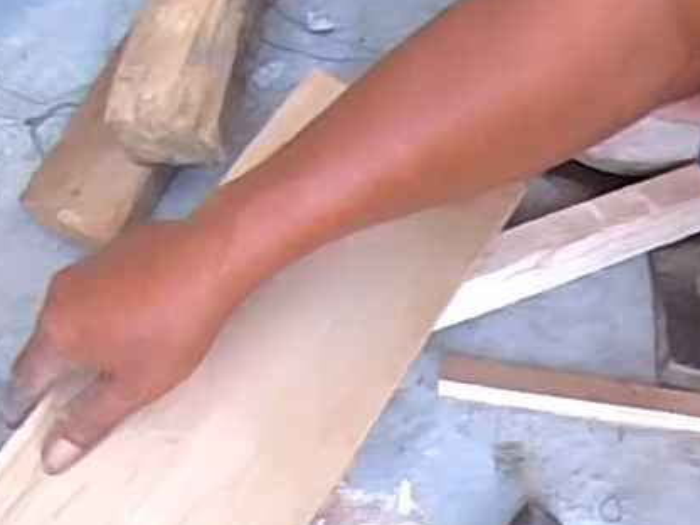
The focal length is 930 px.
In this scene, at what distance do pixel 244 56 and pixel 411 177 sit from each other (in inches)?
7.95

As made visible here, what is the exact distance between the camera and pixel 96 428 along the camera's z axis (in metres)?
0.461

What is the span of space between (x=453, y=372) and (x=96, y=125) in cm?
26.8

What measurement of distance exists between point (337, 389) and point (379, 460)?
71mm

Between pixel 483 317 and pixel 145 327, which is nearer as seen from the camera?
pixel 145 327

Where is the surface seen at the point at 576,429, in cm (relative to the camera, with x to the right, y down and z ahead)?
(13.1, 9.6, 55.6)

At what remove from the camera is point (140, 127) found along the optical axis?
52.7cm

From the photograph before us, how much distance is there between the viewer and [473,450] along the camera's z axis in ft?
1.804

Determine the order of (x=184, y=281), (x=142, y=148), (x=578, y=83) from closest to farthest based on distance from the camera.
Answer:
1. (x=578, y=83)
2. (x=184, y=281)
3. (x=142, y=148)

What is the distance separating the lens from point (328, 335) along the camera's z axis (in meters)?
0.506

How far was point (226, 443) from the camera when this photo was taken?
48.7 cm

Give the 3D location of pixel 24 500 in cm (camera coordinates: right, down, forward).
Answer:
(-16.4, 11.9, 47.6)

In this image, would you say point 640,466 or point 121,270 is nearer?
point 121,270

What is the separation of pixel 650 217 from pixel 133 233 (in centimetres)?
30.0

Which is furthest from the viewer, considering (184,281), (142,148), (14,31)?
(14,31)

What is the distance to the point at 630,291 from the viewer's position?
58.7 centimetres

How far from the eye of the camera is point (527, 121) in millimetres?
383

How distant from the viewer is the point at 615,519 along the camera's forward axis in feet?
1.763

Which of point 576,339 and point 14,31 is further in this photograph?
point 14,31

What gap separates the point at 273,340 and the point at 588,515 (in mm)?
203

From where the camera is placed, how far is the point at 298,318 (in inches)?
19.90

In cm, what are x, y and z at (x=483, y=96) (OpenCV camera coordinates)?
(5.4, -6.7, 37.6)

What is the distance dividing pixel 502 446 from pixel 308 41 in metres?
0.305
